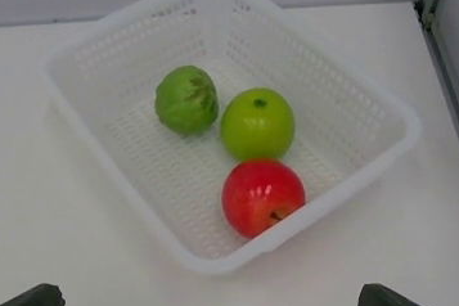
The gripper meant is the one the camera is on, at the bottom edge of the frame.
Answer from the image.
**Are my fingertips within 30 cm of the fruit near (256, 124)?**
No

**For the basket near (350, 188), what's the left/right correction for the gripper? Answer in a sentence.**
Compared with the fingertips, the basket near (350, 188) sits off to the side by 11.4 cm right.

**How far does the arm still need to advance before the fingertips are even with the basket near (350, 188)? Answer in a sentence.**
The fingertips would come level with the basket near (350, 188) after a forward move of 21.8 cm.

